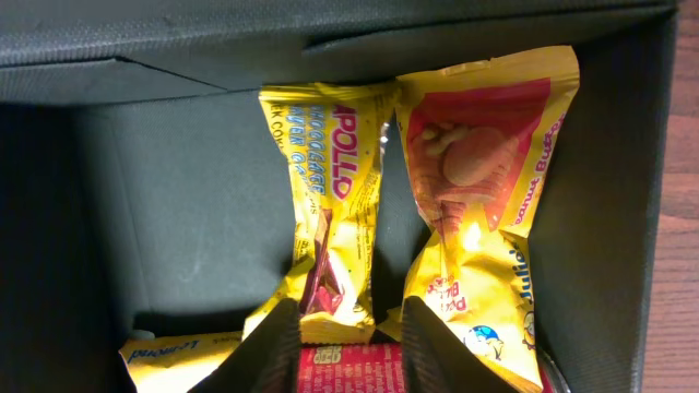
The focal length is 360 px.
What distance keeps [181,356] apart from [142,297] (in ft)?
0.124

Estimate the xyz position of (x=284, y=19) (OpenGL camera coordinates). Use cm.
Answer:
(-1.3, 3.6, -7.2)

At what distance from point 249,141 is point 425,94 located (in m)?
0.078

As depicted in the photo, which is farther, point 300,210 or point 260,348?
point 300,210

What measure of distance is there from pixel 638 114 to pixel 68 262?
20.5cm

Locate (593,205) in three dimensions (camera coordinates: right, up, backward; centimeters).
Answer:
(7.0, -0.3, -9.9)

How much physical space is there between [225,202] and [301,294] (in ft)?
0.191

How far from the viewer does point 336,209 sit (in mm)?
130

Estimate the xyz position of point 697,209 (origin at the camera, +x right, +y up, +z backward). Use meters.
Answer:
(0.160, -0.006, -0.161)

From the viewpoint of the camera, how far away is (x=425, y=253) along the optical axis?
0.135 meters

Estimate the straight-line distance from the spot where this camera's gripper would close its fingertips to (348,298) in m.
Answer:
0.040

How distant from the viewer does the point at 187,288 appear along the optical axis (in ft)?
0.564

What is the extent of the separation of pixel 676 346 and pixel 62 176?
29.7cm

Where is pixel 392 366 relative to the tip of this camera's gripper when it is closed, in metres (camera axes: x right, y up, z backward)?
(0.018, -0.030, -0.038)

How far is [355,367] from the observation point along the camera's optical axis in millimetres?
134

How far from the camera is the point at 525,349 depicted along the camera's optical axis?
11.7 cm

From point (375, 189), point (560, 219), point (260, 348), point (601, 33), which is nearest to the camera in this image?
point (260, 348)

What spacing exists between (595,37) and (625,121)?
0.024 metres

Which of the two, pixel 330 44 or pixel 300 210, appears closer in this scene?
pixel 330 44

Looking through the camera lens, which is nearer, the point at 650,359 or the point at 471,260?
the point at 471,260

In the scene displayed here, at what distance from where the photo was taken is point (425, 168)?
4.79 inches

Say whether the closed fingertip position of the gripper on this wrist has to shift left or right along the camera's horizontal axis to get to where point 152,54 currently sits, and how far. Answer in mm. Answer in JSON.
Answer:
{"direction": "left", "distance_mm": 44}

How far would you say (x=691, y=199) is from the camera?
16.0 centimetres

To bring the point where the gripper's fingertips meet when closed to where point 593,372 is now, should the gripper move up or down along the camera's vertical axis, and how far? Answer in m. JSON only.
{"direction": "down", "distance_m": 0.017}

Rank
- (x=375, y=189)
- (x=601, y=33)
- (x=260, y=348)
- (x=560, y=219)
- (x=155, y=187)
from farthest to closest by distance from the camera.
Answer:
(x=155, y=187), (x=375, y=189), (x=560, y=219), (x=601, y=33), (x=260, y=348)

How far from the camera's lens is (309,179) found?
12.8 centimetres

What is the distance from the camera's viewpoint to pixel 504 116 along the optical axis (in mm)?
111
